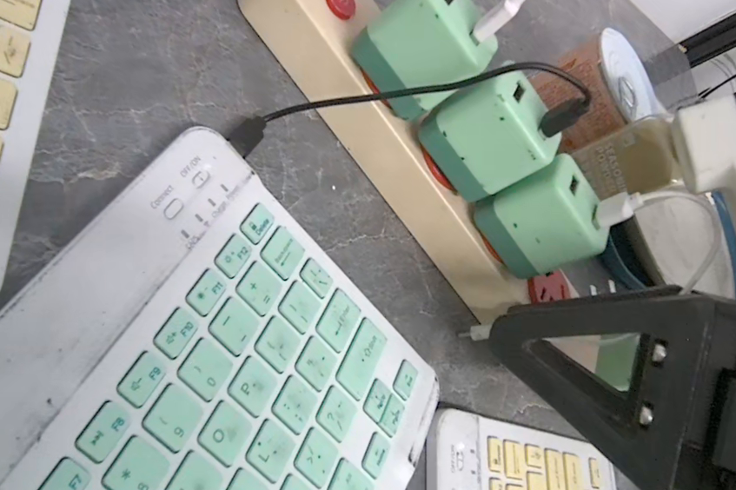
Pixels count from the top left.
Operator: Let's figure out how wide the green charger near [415, 49] is. Measure in m. Tell me briefly.
Robot: 0.050 metres wide.
